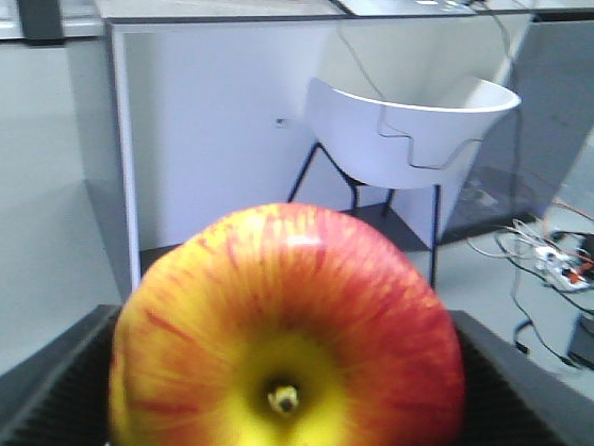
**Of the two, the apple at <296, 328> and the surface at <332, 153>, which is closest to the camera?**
The apple at <296, 328>

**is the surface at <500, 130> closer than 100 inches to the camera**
Yep

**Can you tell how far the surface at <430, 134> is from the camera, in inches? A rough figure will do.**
54 inches

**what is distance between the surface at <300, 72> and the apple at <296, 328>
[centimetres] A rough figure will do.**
156 centimetres

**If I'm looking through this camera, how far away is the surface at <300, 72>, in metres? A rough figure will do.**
1.58 metres

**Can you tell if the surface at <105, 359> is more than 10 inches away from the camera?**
Nope

